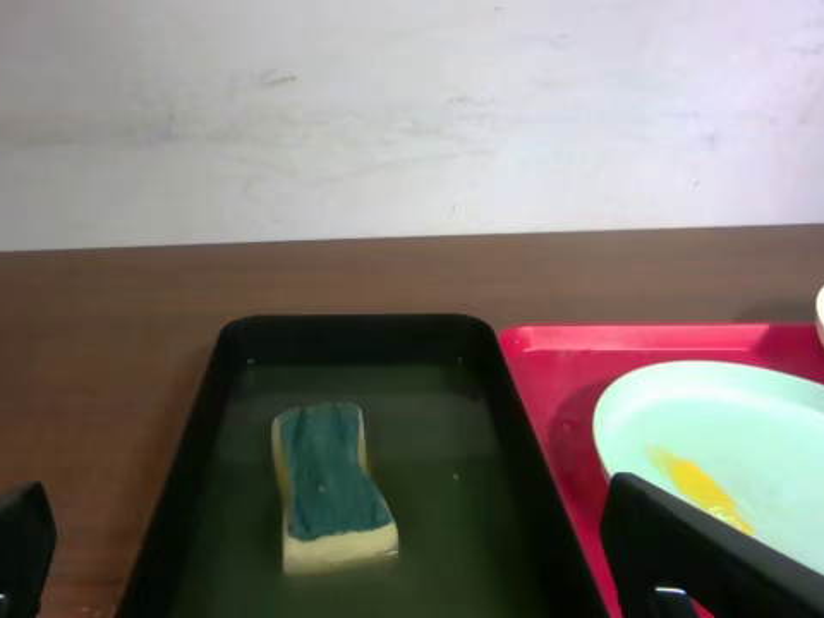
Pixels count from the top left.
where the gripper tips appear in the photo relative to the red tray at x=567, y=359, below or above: below
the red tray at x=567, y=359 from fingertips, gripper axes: 6.9 inches right, 5.6 inches down, 11.2 inches forward
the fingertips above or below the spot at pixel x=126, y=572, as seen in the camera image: above
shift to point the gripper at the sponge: 0.2 inches right, 5.1 inches down
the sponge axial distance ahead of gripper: 4.6 inches
